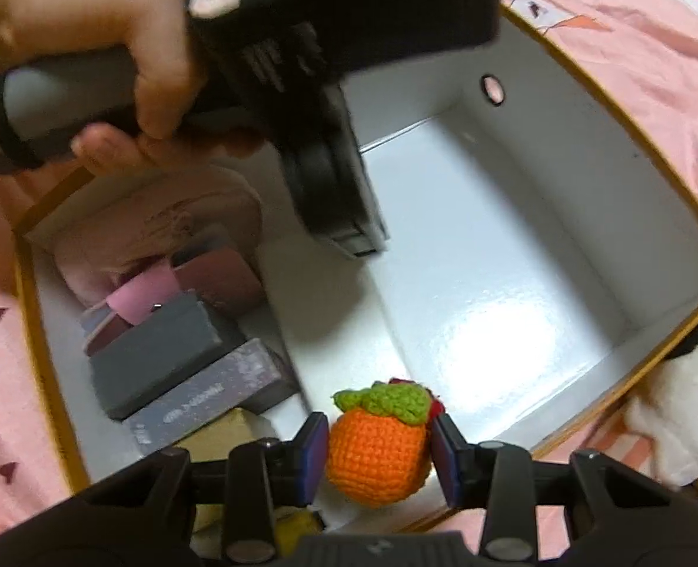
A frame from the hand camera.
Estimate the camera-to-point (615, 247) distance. 0.230 m
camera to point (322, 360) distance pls 0.237 m
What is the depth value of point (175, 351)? 0.199 m
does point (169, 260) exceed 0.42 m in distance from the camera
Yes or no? no
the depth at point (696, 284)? 0.172 m
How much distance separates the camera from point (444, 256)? 0.280 m
